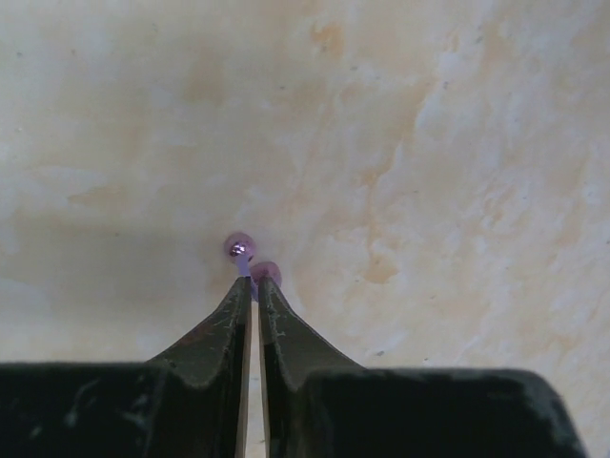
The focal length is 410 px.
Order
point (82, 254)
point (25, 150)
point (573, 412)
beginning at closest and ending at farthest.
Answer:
point (25, 150) < point (82, 254) < point (573, 412)

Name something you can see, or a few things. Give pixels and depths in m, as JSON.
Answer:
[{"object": "pale purple earbud", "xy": [243, 251], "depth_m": 0.173}]

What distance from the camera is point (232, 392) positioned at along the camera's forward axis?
0.07m

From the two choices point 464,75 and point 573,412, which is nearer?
point 464,75

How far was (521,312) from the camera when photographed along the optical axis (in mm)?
287

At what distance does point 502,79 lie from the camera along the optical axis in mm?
197

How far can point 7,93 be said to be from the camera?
0.377ft

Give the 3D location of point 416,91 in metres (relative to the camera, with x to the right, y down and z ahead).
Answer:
(0.046, -0.058, 0.179)

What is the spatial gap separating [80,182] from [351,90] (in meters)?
0.11

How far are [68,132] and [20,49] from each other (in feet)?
0.09

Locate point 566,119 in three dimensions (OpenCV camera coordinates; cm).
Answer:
(13.6, -5.7, 22.7)

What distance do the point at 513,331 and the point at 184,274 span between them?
0.770 ft

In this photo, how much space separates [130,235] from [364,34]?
0.12 metres

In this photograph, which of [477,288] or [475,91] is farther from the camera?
[477,288]

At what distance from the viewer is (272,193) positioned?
0.17 m

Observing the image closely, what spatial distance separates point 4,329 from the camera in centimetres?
14.2

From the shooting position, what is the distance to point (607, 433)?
0.46 m

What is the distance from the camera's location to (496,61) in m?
0.19
